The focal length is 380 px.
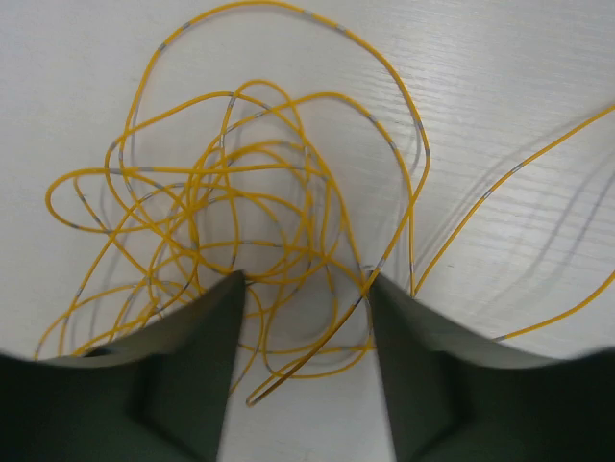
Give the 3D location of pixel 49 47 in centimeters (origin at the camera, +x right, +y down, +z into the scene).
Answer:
(-10.8, -7.8, 15.5)

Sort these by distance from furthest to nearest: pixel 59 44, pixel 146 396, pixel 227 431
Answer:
pixel 227 431 > pixel 59 44 > pixel 146 396

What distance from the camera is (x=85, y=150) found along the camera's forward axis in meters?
0.16

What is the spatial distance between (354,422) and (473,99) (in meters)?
0.15

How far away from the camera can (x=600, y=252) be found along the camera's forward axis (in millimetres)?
145

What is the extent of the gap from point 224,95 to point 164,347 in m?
0.11

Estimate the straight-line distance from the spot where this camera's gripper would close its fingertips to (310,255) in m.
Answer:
0.01

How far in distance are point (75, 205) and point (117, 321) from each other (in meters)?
0.06

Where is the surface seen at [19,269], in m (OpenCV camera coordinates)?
(-0.139, 0.015, 0.178)

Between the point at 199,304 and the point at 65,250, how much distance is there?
0.11 metres

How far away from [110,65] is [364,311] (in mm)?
147

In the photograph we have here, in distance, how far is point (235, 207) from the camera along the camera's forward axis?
159 mm

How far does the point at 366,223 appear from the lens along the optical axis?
0.15 m

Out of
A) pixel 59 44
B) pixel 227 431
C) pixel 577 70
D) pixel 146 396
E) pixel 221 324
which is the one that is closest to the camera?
pixel 146 396

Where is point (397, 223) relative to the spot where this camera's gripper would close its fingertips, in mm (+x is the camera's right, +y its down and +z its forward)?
(37, -22, 3)

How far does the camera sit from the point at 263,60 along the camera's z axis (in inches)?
5.73

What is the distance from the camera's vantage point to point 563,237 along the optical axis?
145 millimetres

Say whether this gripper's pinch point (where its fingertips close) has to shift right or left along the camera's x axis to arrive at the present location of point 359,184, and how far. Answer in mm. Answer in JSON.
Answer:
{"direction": "right", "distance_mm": 22}

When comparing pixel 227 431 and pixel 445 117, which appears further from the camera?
pixel 227 431

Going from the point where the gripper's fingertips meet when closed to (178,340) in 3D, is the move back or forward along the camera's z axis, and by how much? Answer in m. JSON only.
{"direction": "back", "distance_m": 0.068}

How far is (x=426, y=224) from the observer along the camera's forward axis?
151 mm

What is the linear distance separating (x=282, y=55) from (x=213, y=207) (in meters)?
0.07

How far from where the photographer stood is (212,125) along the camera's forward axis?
153 millimetres

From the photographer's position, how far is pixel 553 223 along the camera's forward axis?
0.14m

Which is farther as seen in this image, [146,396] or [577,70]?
[577,70]

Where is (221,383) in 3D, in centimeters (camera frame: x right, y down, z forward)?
(-2.7, 4.4, 11.4)
